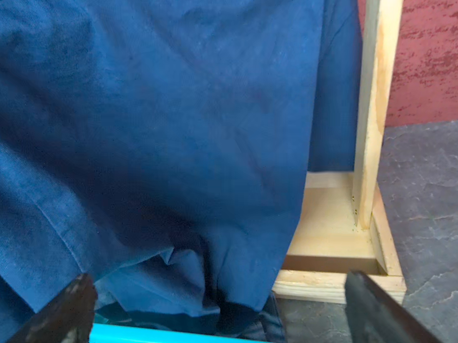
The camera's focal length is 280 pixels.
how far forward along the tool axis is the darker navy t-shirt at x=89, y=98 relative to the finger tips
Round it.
18 centimeters
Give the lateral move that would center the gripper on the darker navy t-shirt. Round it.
12 centimeters left
